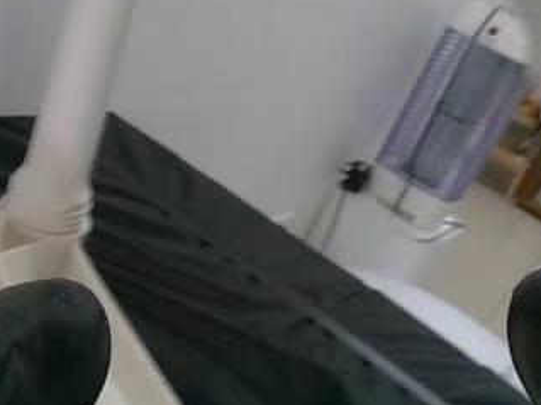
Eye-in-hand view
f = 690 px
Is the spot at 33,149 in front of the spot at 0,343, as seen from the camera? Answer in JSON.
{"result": false}
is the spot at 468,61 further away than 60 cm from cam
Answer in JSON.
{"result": true}
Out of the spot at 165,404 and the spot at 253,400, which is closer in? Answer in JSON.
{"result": "spot at 165,404"}
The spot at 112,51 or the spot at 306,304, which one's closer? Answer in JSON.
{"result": "spot at 112,51"}
